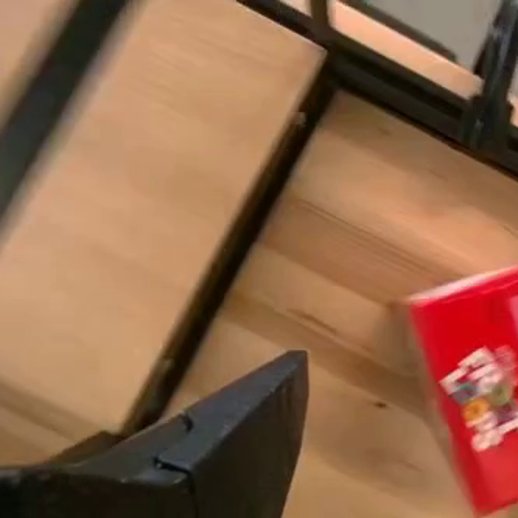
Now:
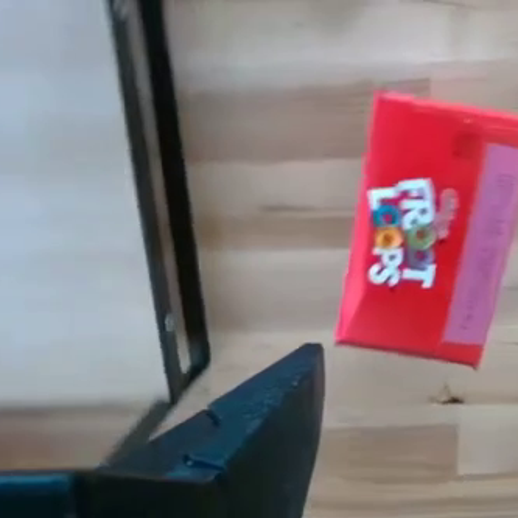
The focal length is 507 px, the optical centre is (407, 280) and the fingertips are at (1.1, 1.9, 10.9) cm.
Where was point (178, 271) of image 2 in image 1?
[193, 325]
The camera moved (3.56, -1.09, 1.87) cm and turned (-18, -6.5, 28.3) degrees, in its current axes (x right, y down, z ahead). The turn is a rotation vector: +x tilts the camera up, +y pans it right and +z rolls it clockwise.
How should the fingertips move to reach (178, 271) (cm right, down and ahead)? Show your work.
Match in image 1: (193, 325)
Lens distortion: small
Without the rotation = (193, 325) rotated by (18, 6.5, -28.3) degrees = (264, 251)
Parallax in x = 264 - 178 = 86 px
Pixels from centre = 264 - 407 = -143 px
Depth = (focal length × move right - pixels from centre × move ahead) / parallax = (507 × 3.56 - (-143) × 1.87) / 86 = (1804.92 - (-267.41)) / 86 = 2072.33 / 86 = 24.1 cm
Right of the camera = (x - centre x) × depth / focal length = (178 - 407) × 24.1 / 507 = -10.9 cm
Down from the camera = (y - centre y) × depth / focal length = (271 - 280) × 24.1 / 507 = -0.4 cm
Offset = (right, down, depth) - fingertips = (-10.9, -0.4, 24.1) - (1.1, 1.9, 10.9) = (-12.0, -2.3, 13.2) cm
Between the fingers? no
